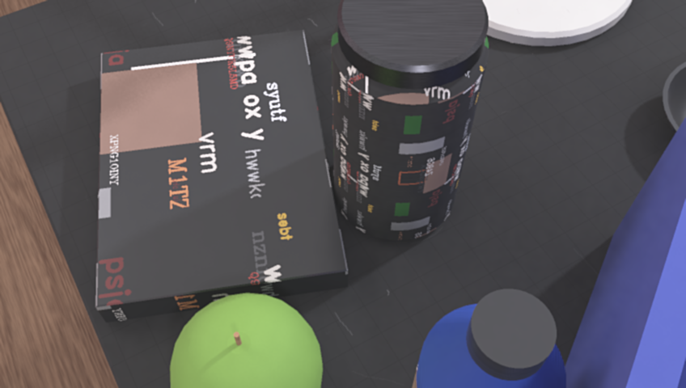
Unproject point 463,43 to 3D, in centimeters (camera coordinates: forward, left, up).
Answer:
(32.9, -5.3, 6.7)

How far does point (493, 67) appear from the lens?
1.719 ft

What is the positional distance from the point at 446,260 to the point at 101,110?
0.24m

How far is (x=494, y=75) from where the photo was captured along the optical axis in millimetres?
520

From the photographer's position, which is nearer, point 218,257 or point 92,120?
point 218,257

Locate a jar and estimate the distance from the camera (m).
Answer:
[404,109], 0.339 m

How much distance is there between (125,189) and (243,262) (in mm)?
88

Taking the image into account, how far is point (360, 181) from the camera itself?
40.2 centimetres

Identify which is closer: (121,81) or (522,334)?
(522,334)

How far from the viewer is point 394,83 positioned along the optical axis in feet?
1.08

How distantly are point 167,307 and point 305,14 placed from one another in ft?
0.82

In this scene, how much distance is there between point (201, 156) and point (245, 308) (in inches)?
5.27

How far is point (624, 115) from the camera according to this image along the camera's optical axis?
19.70 inches

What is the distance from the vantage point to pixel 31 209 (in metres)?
1.51

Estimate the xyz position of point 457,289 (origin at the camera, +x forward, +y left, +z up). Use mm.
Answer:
(430, -66, -56)

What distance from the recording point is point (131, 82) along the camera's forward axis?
48.7 centimetres

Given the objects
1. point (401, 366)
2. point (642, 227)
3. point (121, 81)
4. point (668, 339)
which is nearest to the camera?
point (668, 339)

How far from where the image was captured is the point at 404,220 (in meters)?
0.42
